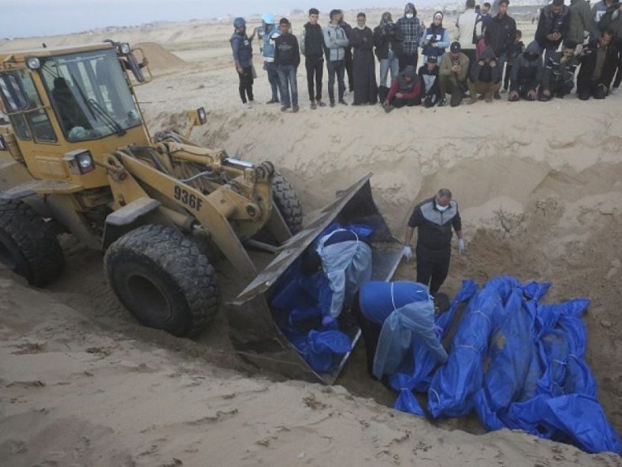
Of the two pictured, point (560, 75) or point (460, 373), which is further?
point (560, 75)

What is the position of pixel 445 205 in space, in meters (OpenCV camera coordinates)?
(1.49, -0.31, 4.92)

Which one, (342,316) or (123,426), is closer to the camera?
(123,426)

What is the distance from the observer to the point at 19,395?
316 centimetres

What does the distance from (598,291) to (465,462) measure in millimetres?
3506

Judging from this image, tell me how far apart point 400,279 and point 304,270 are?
155cm

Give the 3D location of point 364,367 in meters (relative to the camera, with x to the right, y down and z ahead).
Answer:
(0.55, 1.38, 4.63)

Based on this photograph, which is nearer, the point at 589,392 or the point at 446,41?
the point at 589,392

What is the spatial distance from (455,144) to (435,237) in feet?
7.98

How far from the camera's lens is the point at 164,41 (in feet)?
153

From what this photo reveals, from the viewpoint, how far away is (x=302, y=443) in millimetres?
2831

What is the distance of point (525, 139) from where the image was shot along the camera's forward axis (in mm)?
6419

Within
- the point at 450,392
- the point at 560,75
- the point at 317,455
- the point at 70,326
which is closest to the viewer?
the point at 317,455

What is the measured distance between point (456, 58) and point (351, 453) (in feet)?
21.5

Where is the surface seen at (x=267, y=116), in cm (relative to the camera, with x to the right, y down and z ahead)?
(-83, -227, 889)

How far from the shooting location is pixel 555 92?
7133mm

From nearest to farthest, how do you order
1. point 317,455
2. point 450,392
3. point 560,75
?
1. point 317,455
2. point 450,392
3. point 560,75

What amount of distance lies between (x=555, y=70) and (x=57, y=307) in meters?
7.71

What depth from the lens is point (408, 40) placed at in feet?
26.6

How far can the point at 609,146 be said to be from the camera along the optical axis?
5.95 meters

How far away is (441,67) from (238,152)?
3.94 metres

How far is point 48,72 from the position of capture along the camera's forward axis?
4.96m

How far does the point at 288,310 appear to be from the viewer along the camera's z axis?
486 centimetres
